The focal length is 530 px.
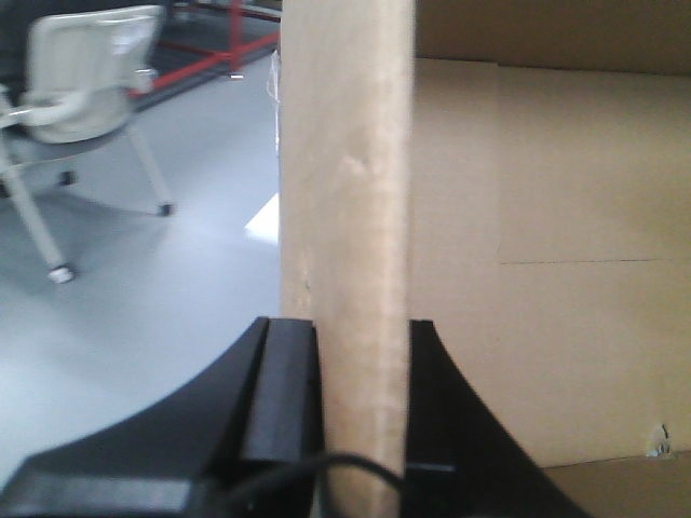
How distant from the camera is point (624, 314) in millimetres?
356

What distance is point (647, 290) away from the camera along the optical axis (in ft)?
1.19

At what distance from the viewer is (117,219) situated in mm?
2076

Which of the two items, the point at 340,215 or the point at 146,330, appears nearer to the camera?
the point at 340,215

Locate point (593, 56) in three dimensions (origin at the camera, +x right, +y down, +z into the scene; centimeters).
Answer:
(16.0, -11.0, 33.3)

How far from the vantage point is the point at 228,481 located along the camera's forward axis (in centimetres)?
7.1

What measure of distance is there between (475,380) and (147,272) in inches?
65.82

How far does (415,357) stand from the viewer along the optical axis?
9.7cm

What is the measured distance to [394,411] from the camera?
0.08 metres

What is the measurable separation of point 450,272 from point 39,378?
1.43 m

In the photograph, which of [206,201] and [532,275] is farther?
[206,201]

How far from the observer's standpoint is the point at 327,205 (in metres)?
0.11

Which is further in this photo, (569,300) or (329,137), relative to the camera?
(569,300)

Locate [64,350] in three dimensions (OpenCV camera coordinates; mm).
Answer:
(-760, 326, 1515)

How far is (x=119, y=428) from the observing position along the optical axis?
7.0 centimetres

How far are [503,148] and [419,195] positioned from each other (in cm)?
6.4

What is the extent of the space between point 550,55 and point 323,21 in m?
0.26
